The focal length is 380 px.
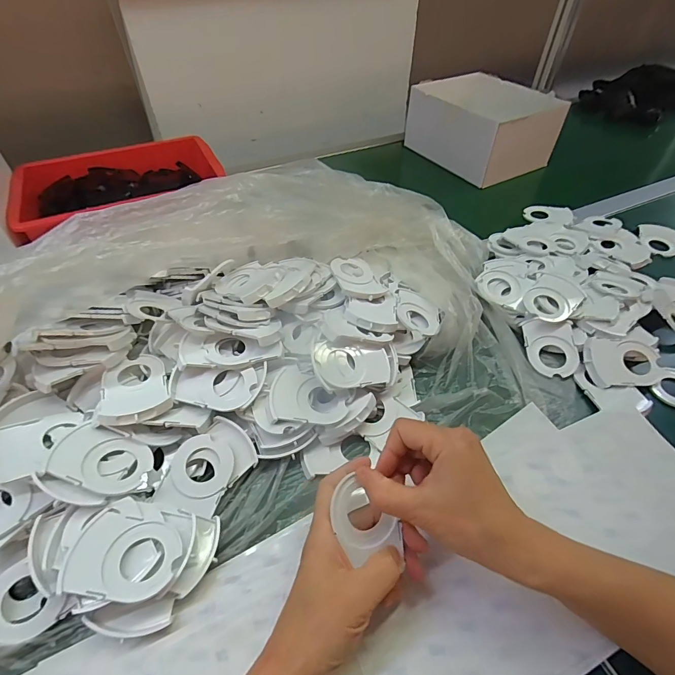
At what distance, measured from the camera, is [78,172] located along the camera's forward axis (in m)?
0.641

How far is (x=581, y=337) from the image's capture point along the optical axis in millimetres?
451

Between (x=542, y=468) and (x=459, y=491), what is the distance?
152 millimetres

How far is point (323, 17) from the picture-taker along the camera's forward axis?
100.0 cm

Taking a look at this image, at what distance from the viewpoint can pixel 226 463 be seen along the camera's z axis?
351 millimetres

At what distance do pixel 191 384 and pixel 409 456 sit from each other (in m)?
0.216

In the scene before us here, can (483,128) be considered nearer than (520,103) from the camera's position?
Yes

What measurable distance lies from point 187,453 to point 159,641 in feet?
0.441

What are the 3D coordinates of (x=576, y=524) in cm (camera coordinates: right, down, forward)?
(20.5, 16.0, 32.8)

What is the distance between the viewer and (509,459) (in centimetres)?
36.4

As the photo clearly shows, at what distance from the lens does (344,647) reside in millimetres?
226

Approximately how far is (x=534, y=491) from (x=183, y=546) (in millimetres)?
299

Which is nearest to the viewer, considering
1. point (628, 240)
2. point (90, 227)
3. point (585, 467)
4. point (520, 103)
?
point (90, 227)

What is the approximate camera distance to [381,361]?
0.393 m

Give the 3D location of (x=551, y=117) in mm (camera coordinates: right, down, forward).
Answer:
(388, -398, 691)

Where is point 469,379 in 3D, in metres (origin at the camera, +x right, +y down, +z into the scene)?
(0.141, 0.045, 0.409)

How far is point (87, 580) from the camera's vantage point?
264 millimetres

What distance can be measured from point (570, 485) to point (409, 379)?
178 millimetres

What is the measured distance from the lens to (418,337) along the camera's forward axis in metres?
0.445

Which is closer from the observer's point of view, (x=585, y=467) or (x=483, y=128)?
(x=585, y=467)

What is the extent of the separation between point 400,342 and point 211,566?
28.3 centimetres

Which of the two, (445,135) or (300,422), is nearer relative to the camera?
(300,422)

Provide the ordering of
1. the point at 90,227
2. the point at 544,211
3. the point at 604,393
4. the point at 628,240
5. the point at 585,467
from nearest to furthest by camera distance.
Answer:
1. the point at 90,227
2. the point at 585,467
3. the point at 604,393
4. the point at 628,240
5. the point at 544,211
